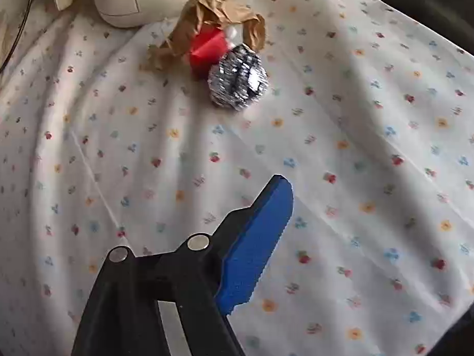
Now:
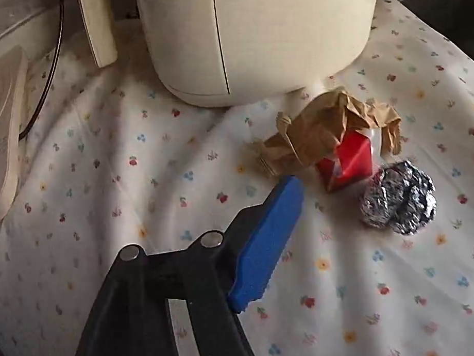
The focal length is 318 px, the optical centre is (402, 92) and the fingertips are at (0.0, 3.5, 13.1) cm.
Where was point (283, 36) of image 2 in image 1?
out of view
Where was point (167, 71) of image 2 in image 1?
[99, 1]
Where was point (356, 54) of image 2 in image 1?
out of view
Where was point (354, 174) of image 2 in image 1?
[205, 58]
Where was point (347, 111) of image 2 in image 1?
[201, 6]
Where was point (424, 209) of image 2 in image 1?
[248, 82]
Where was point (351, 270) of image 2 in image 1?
[194, 139]
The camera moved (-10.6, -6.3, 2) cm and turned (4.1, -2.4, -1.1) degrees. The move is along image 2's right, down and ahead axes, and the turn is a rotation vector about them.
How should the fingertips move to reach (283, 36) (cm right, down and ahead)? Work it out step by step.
Same point in image 1: out of view, so can't triangulate
Depth by eye ≈ 20.1 cm
Right of the camera ≈ -8.0 cm
Down from the camera ≈ -3.8 cm
From the fingertips = (right, down, depth) − fingertips = (-8.0, -3.8, 20.1) − (0.0, 3.5, 13.1) = (-8.0, -7.3, 7.0) cm
Would the fingertips close on that exact spot? no
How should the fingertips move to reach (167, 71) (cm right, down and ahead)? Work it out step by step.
Same point in image 1: (99, 1)
Lens distortion: too large to triangulate
Depth by eye ≈ 18.4 cm
Right of the camera ≈ -17.1 cm
Down from the camera ≈ -1.5 cm
From the fingertips = (right, down, depth) − fingertips = (-17.1, -1.5, 18.4) − (0.0, 3.5, 13.1) = (-17.1, -5.0, 5.3) cm
Would the fingertips close on that exact spot? no
